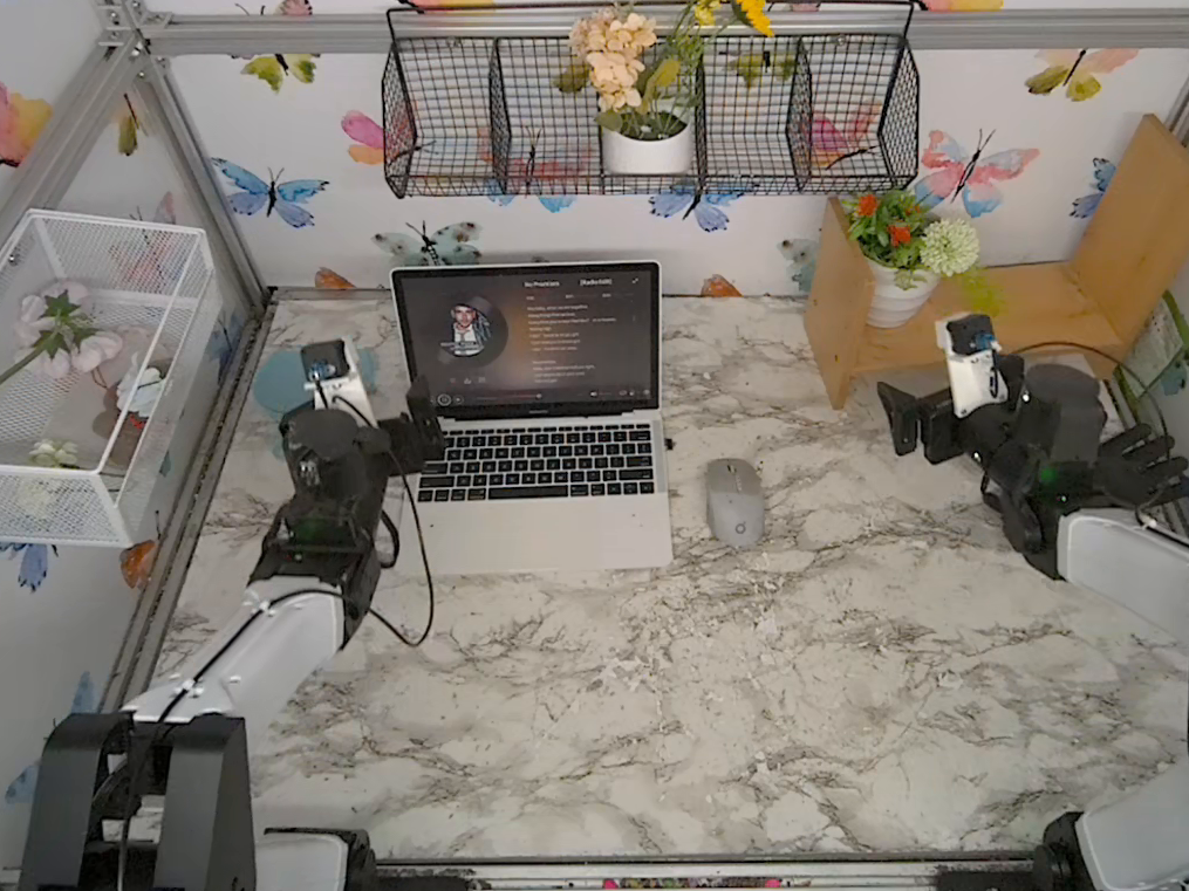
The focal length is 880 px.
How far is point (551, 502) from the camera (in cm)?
101.1
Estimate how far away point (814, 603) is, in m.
0.95
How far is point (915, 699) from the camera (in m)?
0.88
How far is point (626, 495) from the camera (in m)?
1.02
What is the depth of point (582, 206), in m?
1.16
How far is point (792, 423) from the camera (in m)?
1.10
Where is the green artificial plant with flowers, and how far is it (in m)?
(892, 231), 0.974 m
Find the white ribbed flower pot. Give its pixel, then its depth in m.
(892, 300), 1.050 m
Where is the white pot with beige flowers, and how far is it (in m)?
(643, 116), 0.907 m
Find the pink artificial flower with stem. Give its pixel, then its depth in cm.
(55, 326), 72.9 cm
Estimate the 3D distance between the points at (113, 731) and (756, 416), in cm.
79.1
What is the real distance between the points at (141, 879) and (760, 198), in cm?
90.2
